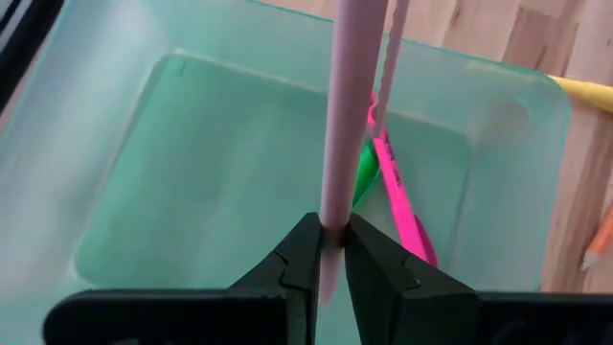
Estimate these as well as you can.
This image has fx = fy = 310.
Question: Suppose a cable pulls the magenta pen located at (402, 205) and the pale pink-white pen located at (347, 105) toward the lens at the same speed. Does the magenta pen located at (402, 205) arrive first?
(A) yes
(B) no
Answer: (B) no

Question: Moving straight at a fixed speed, which of the pale pink-white pen located at (347, 105) or the magenta pen located at (402, 205) would take the camera more seconds to touch?
(A) the pale pink-white pen
(B) the magenta pen
Answer: (B) the magenta pen

